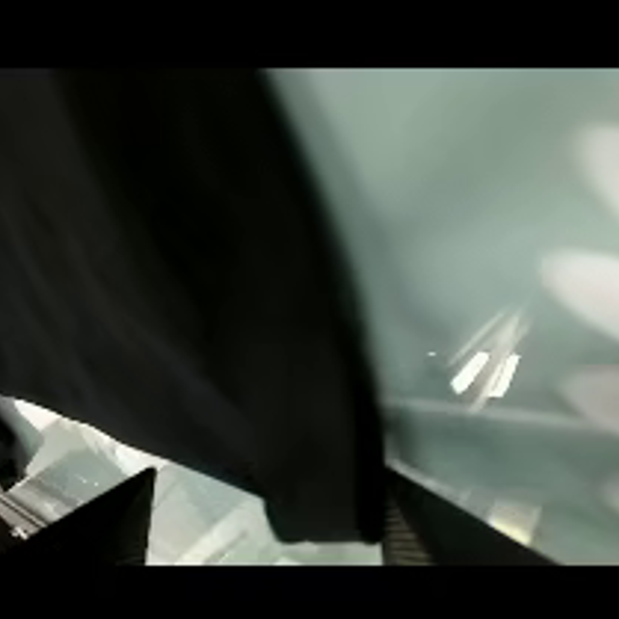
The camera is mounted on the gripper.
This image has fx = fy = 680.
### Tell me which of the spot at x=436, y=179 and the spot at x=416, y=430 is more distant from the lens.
The spot at x=416, y=430.

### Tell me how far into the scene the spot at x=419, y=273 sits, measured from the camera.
0.123m.

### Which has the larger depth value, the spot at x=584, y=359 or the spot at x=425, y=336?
The spot at x=425, y=336.

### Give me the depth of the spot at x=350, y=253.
0.131m.

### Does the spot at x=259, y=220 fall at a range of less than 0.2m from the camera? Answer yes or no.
Yes.

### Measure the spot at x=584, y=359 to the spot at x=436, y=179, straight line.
0.037m.

